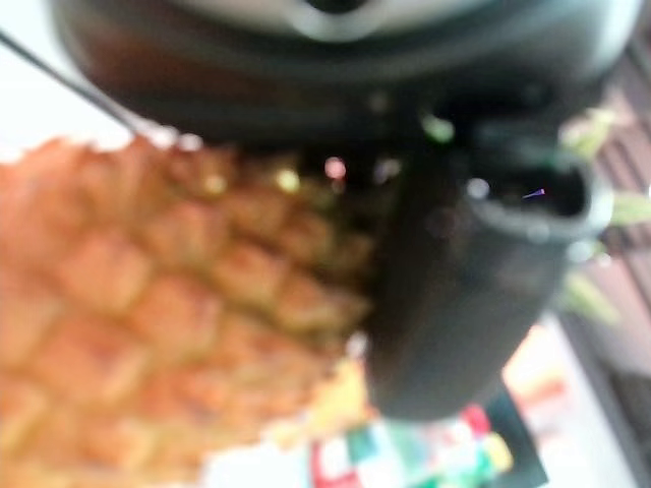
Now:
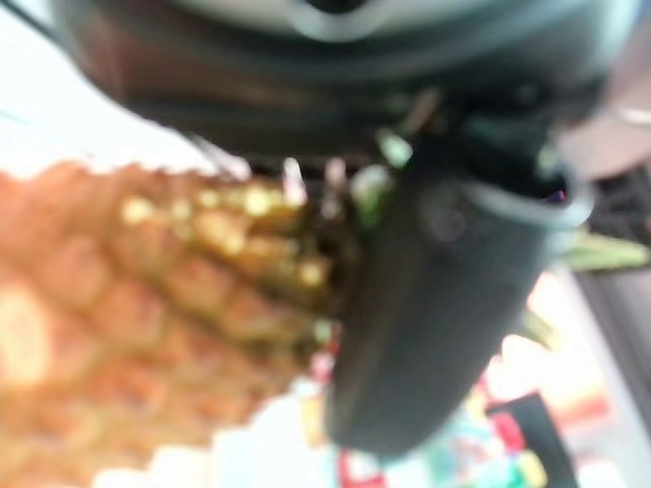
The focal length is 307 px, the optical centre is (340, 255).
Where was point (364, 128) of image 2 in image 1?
moved
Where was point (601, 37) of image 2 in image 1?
on the gripper
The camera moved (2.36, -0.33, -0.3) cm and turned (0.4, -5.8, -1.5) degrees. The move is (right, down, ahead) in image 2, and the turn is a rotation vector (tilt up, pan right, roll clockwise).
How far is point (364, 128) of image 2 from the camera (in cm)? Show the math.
Match in image 1: it moved, so can't triangulate
Depth: about 5.6 cm
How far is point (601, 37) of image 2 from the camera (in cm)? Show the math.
Match in image 1: it moves with the camera, so can't triangulate
Depth: about 4.4 cm
